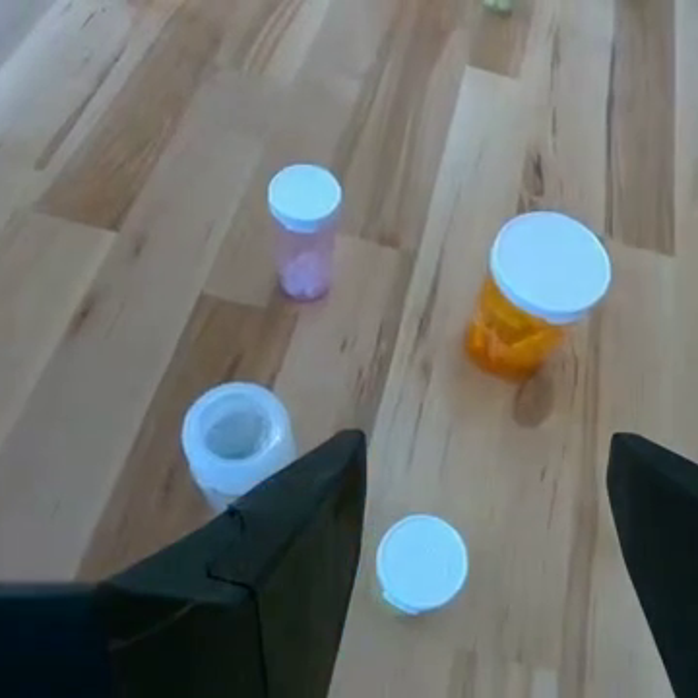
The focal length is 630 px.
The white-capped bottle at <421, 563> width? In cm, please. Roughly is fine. Best guess: 3 cm.
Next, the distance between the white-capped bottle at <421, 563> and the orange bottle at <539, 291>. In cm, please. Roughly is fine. ~10 cm
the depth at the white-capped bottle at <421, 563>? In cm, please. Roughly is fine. Looks like 18 cm.
